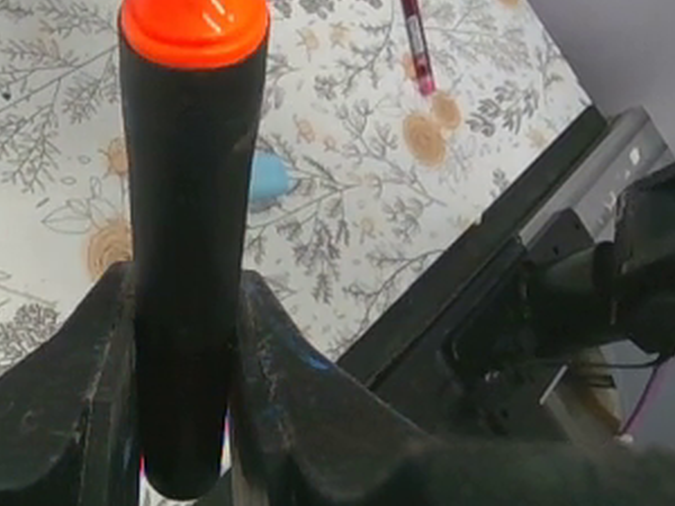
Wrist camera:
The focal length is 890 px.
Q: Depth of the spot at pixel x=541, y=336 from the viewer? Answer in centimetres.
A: The depth is 59.6 cm.
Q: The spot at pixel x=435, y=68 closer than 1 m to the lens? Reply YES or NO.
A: YES
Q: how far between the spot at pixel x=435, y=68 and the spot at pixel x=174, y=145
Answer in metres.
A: Somewhere around 0.565 m.
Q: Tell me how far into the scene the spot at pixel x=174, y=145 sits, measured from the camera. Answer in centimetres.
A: The spot at pixel x=174, y=145 sits about 9.3 cm away.
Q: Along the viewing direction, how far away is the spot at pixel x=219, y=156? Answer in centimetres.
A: Roughly 9.5 cm.
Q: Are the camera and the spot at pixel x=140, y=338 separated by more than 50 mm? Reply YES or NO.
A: YES
